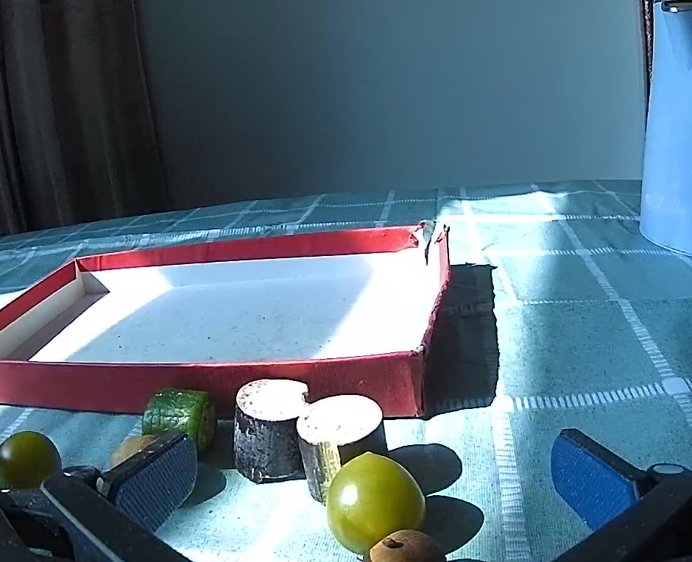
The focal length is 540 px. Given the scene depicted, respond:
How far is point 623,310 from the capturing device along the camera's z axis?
0.32 meters

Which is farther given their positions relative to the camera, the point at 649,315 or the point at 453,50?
the point at 453,50

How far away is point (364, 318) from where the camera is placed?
13.99 inches

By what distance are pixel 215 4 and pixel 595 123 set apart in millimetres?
956

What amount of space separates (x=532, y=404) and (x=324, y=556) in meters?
0.13

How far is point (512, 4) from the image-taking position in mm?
997

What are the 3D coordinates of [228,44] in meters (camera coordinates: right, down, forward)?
(-0.299, -0.595, 1.278)

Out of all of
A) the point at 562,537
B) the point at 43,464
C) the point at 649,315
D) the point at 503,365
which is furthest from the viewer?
the point at 649,315

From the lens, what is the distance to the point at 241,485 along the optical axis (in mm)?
223

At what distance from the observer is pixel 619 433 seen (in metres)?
0.22

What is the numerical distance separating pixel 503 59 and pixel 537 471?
3.381 feet

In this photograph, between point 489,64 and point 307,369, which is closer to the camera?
point 307,369

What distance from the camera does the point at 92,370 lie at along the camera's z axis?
267 millimetres

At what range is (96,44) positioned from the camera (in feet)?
4.06

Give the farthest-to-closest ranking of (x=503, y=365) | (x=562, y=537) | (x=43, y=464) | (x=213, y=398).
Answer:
(x=503, y=365), (x=213, y=398), (x=43, y=464), (x=562, y=537)

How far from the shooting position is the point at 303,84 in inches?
48.99

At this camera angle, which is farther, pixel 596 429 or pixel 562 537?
pixel 596 429

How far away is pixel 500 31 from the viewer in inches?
40.47

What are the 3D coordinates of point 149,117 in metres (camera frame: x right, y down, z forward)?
(-0.546, -0.454, 1.412)

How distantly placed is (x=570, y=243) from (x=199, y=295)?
1.038 feet

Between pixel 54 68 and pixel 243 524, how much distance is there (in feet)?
4.43

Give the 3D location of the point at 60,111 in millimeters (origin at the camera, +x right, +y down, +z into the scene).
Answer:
(-716, -428, 1204)

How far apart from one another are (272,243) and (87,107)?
1.09 m
